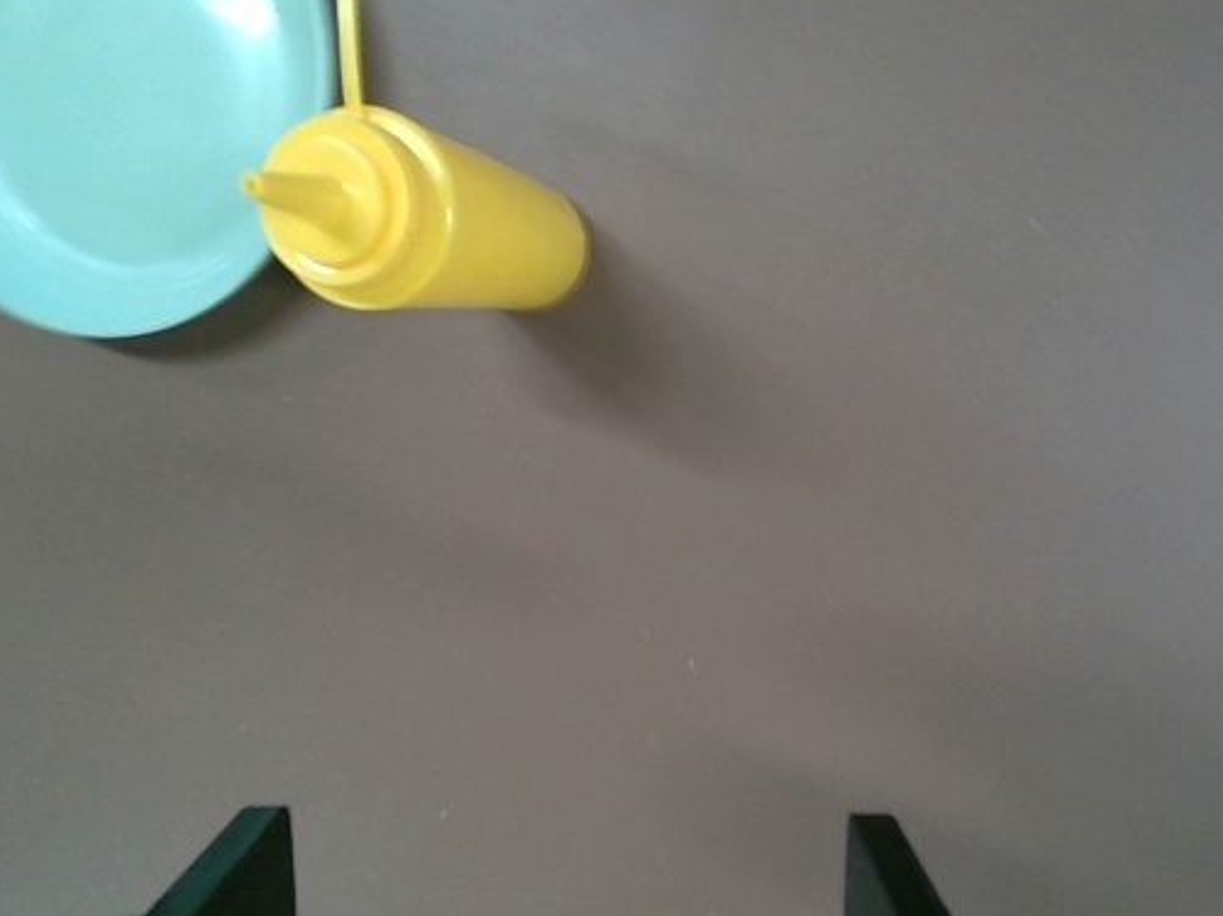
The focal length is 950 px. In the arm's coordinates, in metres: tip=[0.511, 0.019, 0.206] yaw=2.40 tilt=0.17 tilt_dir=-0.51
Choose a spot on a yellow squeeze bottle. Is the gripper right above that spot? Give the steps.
Yellow squeeze bottle: at (428, 235)
Going straight down, the gripper lands at: (696, 564)
Error right in the image ≈ -0.048 m
Error up in the image ≈ 0.109 m
Image right, in the arm's axes = (cos(yaw), sin(yaw)) = (cos(2.40), sin(2.40)) = (-0.737, 0.675)
Image up, in the arm's axes = (-sin(yaw), cos(yaw)) = (-0.675, -0.737)
Move = error right × image right + error up × image up = -0.048 × (-0.737, 0.675) + 0.109 × (-0.675, -0.737) = (-0.038, -0.113) m
Target = tip + move = (0.511, 0.019) + (-0.038, -0.113) = (0.473, -0.094) m
Distance to move = √((-0.038)² + (-0.113)²) = 0.119 m
Lined up (within 0.02 m)? 0.119 ≥ 0.02, so no
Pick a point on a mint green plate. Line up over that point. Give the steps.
Mint green plate: at (84, 106)
Going straight down, the gripper lands at: (696, 564)
Error right in the image ≈ -0.245 m
Error up in the image ≈ 0.178 m
Image right, in the arm's axes = (cos(yaw), sin(yaw)) = (cos(2.40), sin(2.40)) = (-0.737, 0.675)
Image up, in the arm's axes = (-sin(yaw), cos(yaw)) = (-0.675, -0.737)
Move = error right × image right + error up × image up = -0.245 × (-0.737, 0.675) + 0.178 × (-0.675, -0.737) = (0.060, -0.297) m
Target = tip + move = (0.511, 0.019) + (0.060, -0.297) = (0.571, -0.278) m
Distance to move = √(0.060² + (-0.297)²) = 0.303 m
Lined up before moving (within 0.02 m)? 0.303 ≥ 0.02, so no
